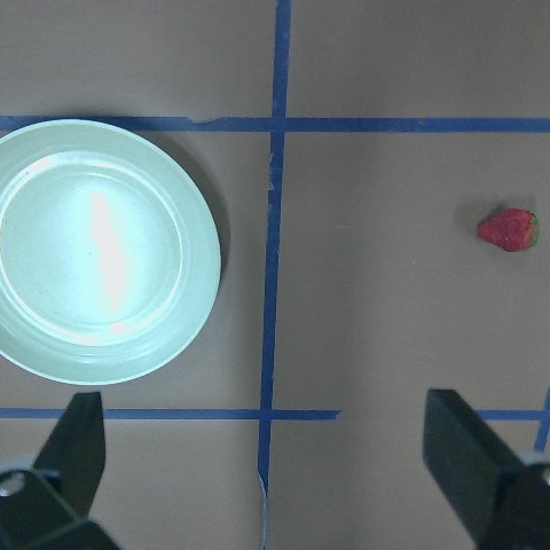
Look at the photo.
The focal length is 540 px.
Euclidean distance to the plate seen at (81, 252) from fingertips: 27.1 cm.
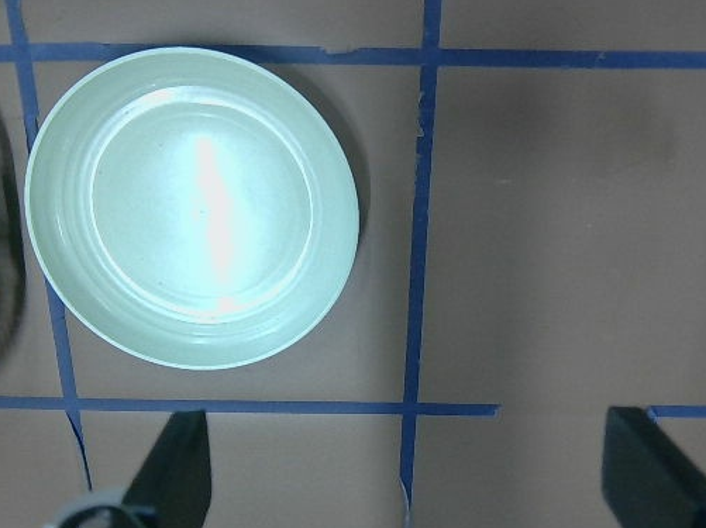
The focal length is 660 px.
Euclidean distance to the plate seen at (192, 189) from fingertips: 28.1 cm.
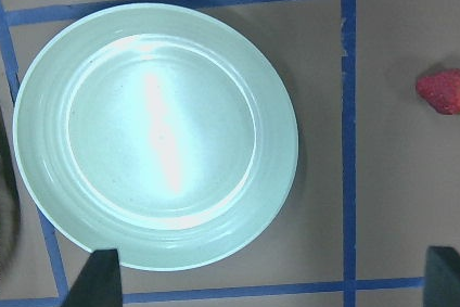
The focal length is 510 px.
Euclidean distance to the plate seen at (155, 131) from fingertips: 22.1 cm.
